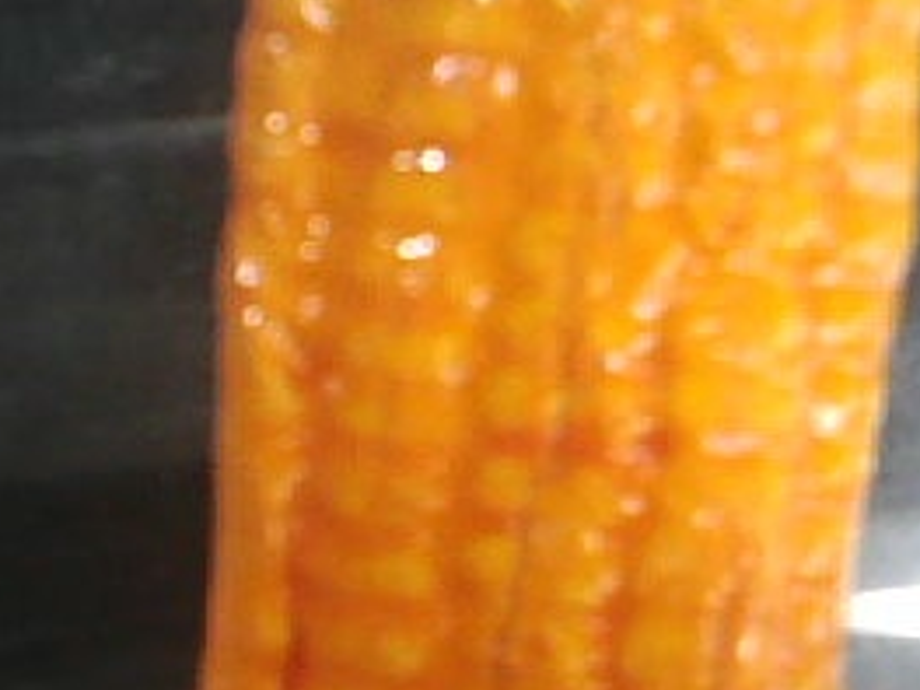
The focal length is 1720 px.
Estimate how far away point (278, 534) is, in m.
0.09
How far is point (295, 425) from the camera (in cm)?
9.3
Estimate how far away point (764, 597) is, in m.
0.09
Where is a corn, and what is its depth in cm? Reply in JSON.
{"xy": [578, 92], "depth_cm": 8.9}
